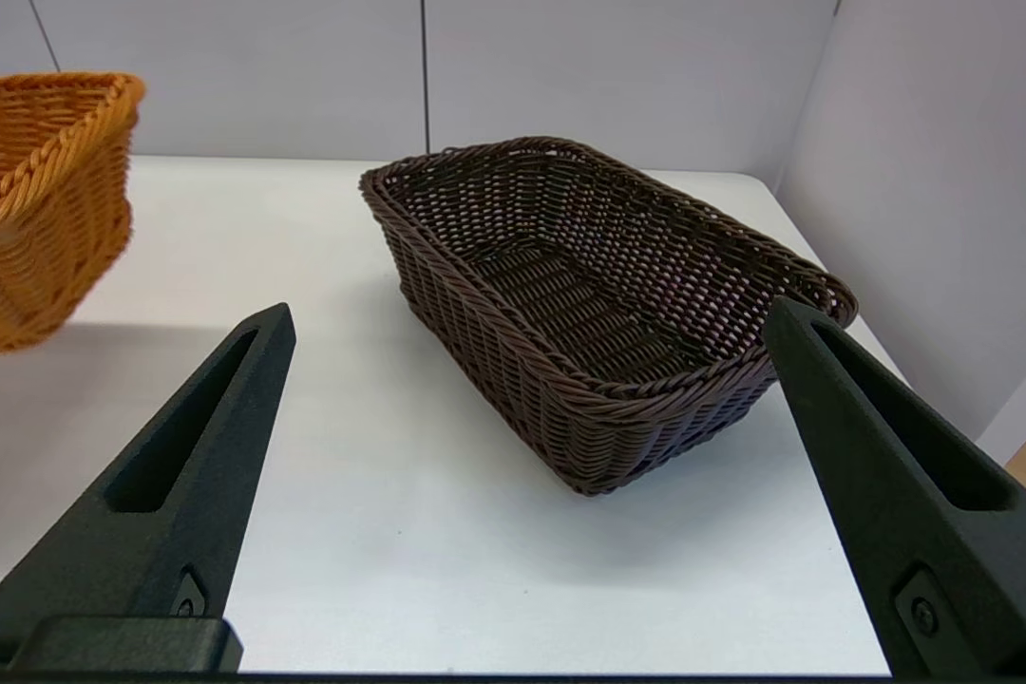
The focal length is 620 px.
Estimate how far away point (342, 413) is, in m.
0.376
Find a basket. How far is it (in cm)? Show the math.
Pixel: (590, 286)
Edges: (465, 372), (673, 190)
Size in pixels = sqrt((673 - 465)^2 + (372 - 190)^2) = 276 px
True size: about 18.9 cm
Depth = focal length * true size / size in pixels = 620 * 18.9 / 276 = 42.5 cm
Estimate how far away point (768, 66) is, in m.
0.578
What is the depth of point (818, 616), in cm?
27.4
